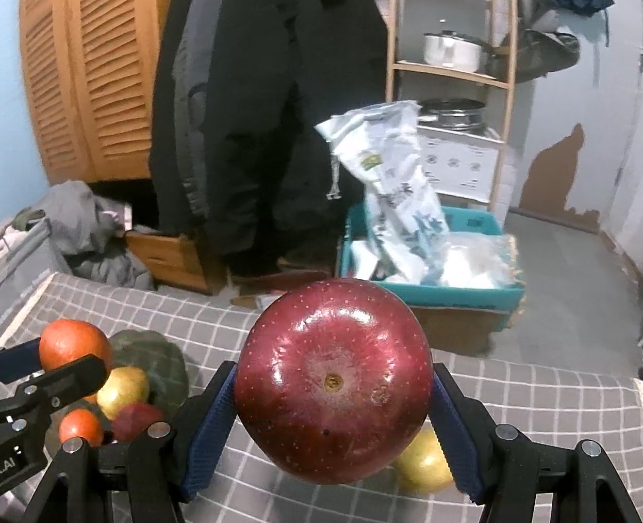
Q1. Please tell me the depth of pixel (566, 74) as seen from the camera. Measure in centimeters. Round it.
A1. Roughly 96 cm from the viewpoint.

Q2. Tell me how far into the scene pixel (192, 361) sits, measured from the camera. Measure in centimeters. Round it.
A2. 40 cm or so.

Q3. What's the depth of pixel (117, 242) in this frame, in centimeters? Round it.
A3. 94 cm from the camera.

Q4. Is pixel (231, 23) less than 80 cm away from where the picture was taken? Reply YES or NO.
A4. YES

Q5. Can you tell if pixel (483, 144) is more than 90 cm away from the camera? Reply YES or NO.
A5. NO

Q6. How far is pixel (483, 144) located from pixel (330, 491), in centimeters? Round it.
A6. 73 cm or so.

